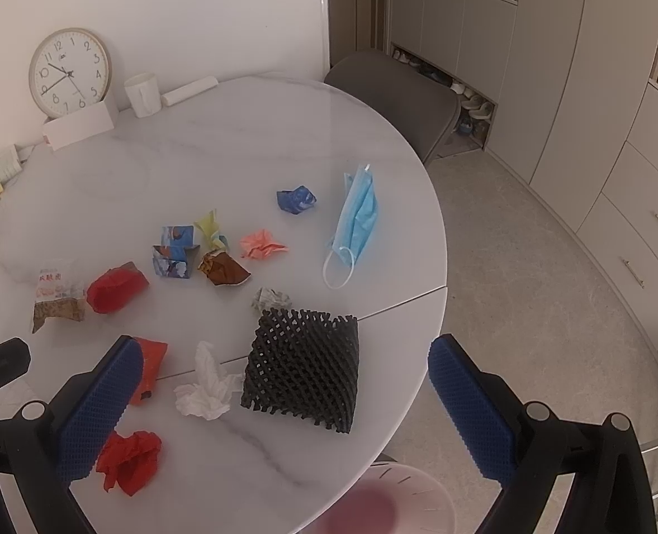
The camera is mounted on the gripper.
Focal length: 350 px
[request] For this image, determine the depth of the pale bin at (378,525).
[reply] 22.0 inches
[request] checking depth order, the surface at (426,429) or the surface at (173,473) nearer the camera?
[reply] the surface at (173,473)
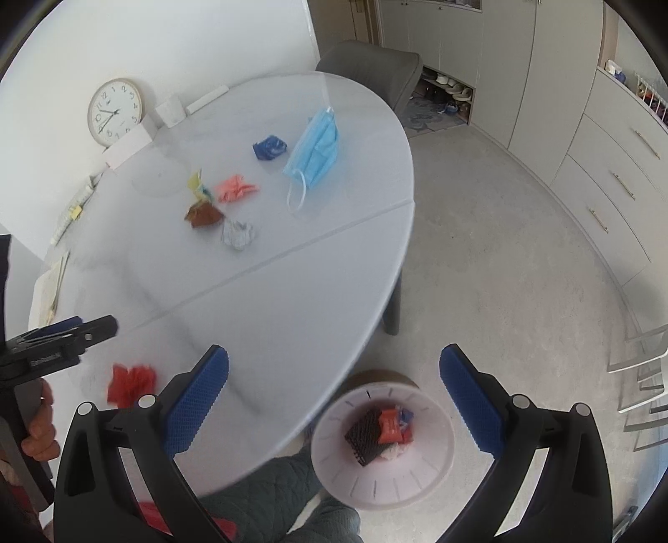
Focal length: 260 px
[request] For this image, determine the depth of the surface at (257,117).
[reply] 19.0 inches
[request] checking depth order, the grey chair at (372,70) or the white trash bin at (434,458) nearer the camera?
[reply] the white trash bin
